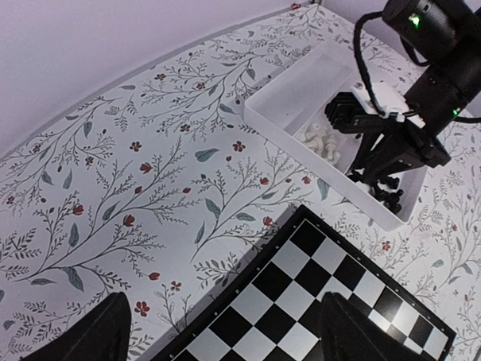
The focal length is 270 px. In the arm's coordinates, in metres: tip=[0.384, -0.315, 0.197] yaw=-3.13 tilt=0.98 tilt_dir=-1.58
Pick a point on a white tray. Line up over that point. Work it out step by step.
White tray: at (292, 102)
Spot straight below the gripper: (219, 314)
Gap right in the image ≈ 0.111 m
Gap up in the image ≈ 0.296 m
Image right, in the arm's axes = (cos(yaw), sin(yaw)) = (cos(-3.13), sin(-3.13)) = (-1.000, -0.012)
Image up, in the arm's axes = (-sin(yaw), cos(yaw)) = (0.012, -1.000)
Move = gap right × image right + gap up × image up = 0.111 × (-1.000, -0.012) + 0.296 × (0.012, -1.000) = (-0.107, -0.297) m
Target = tip + move = (0.384, -0.315) + (-0.107, -0.297) = (0.277, -0.612) m
Length of the move = √((-0.107)² + (-0.297)²) = 0.316 m
Already lined up (within 0.02 m)? 0.316 ≥ 0.02, so no
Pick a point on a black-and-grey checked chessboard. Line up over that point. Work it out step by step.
Black-and-grey checked chessboard: at (261, 323)
Spot straight below the gripper: (219, 314)
Gap right in the image ≈ 0.041 m
Gap up in the image ≈ -0.010 m
Image right, in the arm's axes = (cos(yaw), sin(yaw)) = (cos(-3.13), sin(-3.13)) = (-1.000, -0.012)
Image up, in the arm's axes = (-sin(yaw), cos(yaw)) = (0.012, -1.000)
Move = gap right × image right + gap up × image up = 0.041 × (-1.000, -0.012) + (-0.010) × (0.012, -1.000) = (-0.041, 0.010) m
Target = tip + move = (0.384, -0.315) + (-0.041, 0.010) = (0.343, -0.305) m
Length of the move = √((-0.041)² + 0.010²) = 0.042 m
Already lined up (within 0.02 m)? 0.042 ≥ 0.02, so no
